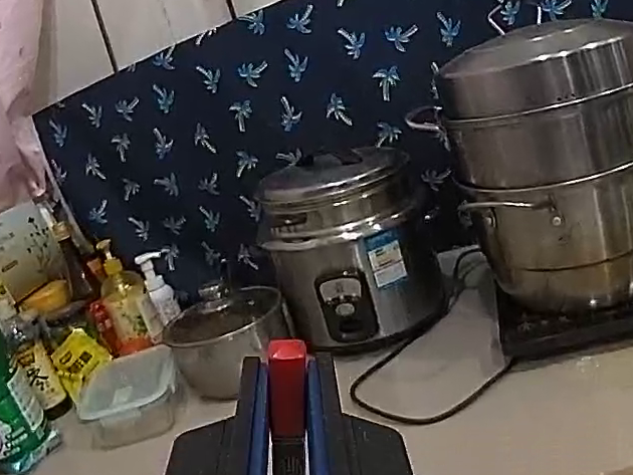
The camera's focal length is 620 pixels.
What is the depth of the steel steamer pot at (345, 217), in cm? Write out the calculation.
Physical size ≈ 21.7 cm
Edge pixels: (273, 264), (424, 234)
Size in pixels = √((424 − 273)² + (264 − 234)²) = 154 px
Distance from the camera = focal length × physical size / size in pixels = 620 × 21.7 / 154 = 87.4 cm
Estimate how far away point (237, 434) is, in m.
0.10
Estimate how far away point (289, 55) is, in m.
1.05
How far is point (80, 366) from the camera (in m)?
1.01
